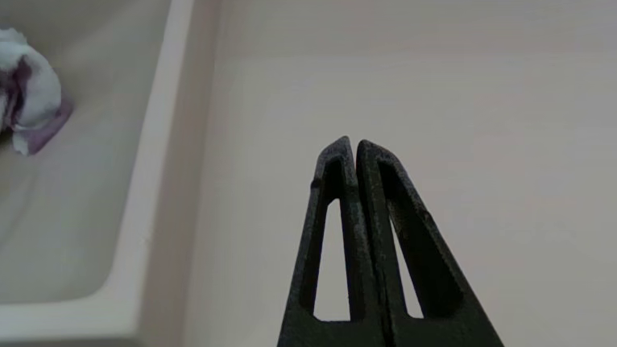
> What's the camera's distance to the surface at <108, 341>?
Approximately 8.1 in.
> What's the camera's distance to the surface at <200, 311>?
Approximately 10.4 in.
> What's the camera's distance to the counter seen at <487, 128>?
Approximately 13.3 in.
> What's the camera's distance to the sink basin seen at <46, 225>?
Approximately 13.5 in.
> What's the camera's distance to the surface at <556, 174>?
Approximately 12.3 in.
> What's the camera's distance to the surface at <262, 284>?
Approximately 10.8 in.
